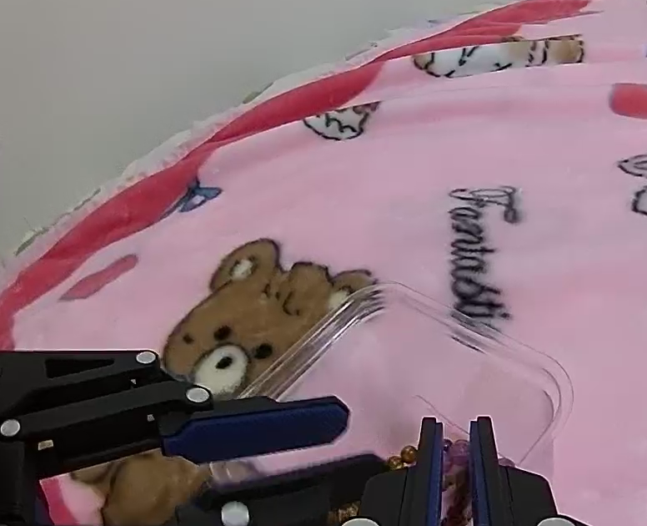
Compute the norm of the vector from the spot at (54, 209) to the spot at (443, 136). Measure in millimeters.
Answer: 669
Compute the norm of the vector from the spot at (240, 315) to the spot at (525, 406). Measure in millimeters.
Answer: 204
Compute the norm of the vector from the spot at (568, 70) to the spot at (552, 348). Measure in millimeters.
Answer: 416
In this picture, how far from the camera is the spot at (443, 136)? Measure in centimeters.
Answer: 45.3
